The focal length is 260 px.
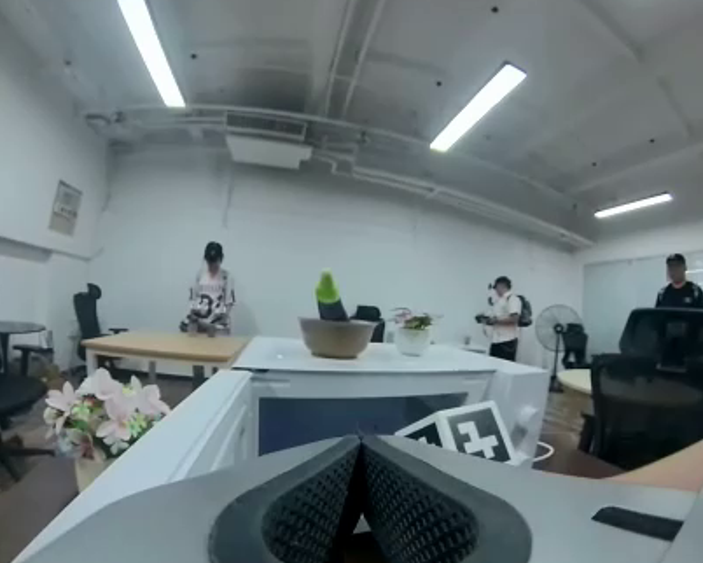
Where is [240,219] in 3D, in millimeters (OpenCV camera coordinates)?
(-1487, -855, 3402)

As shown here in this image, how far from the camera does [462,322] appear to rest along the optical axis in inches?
155.98

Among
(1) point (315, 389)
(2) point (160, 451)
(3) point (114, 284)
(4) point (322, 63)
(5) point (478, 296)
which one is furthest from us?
(5) point (478, 296)

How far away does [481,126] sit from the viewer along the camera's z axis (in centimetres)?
324.6

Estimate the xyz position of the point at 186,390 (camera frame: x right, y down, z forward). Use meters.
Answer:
(-1.924, 1.231, 2.608)

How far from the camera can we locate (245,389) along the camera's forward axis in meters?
0.229

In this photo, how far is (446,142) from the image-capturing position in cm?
256.4

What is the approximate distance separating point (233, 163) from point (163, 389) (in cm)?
307.7

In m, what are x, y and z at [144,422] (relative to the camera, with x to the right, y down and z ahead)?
(-0.312, 0.203, 0.301)

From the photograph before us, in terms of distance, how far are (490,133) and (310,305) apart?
3.544 meters

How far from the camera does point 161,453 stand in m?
0.112

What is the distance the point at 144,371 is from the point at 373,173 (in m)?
3.937

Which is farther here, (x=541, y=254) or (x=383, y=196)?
(x=541, y=254)

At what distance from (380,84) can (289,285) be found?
2739mm

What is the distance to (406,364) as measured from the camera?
35.4cm

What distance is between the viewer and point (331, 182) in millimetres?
3714

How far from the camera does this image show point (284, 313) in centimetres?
342.6

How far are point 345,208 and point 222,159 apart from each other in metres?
1.874

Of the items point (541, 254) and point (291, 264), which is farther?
point (541, 254)

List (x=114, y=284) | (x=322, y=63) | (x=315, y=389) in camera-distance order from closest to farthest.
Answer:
(x=315, y=389), (x=322, y=63), (x=114, y=284)

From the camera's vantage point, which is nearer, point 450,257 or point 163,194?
point 163,194

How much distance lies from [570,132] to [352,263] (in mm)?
3657

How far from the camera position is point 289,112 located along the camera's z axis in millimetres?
2514
